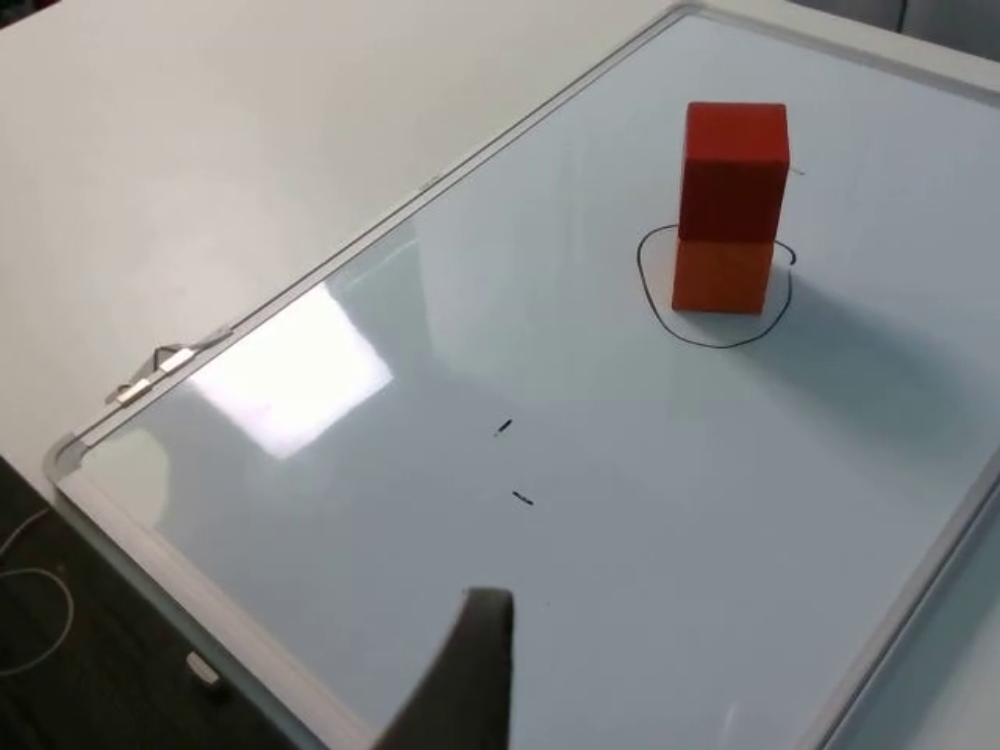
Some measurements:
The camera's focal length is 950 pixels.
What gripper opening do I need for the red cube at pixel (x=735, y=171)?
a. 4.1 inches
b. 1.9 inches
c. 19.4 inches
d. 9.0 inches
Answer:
b
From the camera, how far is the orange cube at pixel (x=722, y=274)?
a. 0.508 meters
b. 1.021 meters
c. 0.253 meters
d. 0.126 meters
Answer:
a
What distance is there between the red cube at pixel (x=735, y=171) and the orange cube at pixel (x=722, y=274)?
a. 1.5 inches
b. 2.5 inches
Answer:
b
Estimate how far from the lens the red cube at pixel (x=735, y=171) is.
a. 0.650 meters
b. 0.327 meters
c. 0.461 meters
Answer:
c
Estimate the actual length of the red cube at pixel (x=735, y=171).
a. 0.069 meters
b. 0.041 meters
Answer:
a
